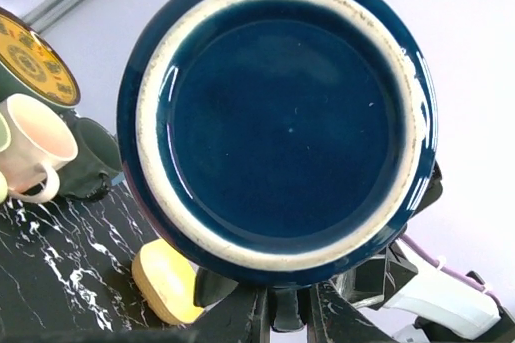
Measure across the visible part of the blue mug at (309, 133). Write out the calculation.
True size ≈ 7.9 cm
Endpoints: (118, 133), (435, 133)
Apparent size = 435 − 118 = 317 px
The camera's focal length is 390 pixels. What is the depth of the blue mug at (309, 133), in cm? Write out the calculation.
Depth = focal length × true size / apparent size = 390 × 7.9 / 317 = 9.7 cm
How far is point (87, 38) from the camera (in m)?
0.767
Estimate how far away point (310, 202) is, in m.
0.104
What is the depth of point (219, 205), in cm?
10.3
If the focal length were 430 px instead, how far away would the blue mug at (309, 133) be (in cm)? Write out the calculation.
Depth = focal length × true size / apparent size = 430 × 7.9 / 317 = 10.7 cm
